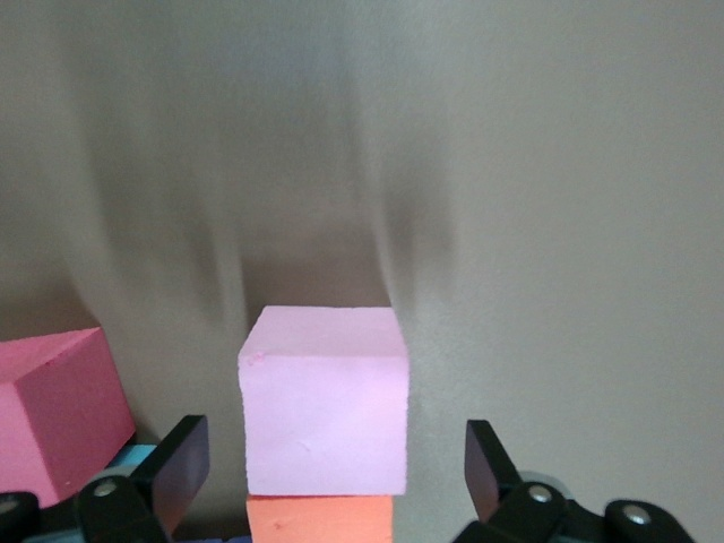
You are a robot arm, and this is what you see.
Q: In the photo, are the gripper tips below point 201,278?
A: yes
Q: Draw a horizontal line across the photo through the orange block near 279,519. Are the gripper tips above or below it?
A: above
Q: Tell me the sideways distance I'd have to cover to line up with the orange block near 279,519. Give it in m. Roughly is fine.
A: 0.02 meters to the left
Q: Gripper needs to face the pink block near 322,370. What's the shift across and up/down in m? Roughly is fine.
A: 0.00 meters to the left, 0.03 meters up
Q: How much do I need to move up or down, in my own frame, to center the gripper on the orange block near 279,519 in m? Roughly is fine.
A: 0.03 meters down
